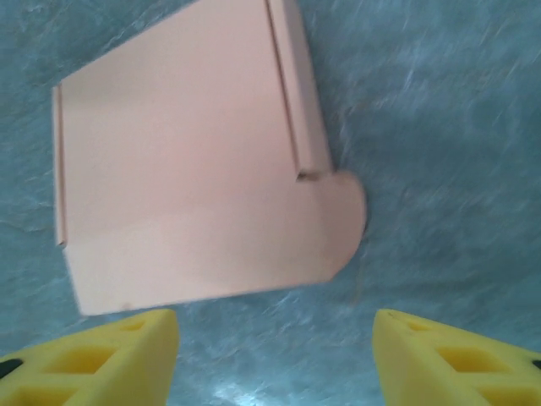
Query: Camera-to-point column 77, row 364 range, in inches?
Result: The photo places point column 77, row 364 at a depth of 2.8in.
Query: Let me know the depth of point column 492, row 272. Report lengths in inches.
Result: In this image, the depth of point column 492, row 272 is roughly 5.1in.
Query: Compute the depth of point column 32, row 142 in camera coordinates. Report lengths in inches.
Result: The distance between the lens and point column 32, row 142 is 11.1in.
